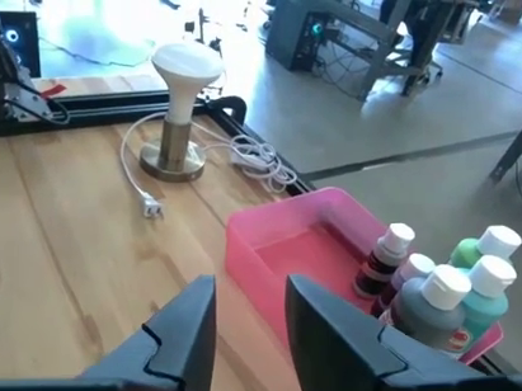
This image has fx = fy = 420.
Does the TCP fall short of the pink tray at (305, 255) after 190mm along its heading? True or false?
true
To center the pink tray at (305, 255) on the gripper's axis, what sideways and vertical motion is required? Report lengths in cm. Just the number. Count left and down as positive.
(-9.9, 16.9)
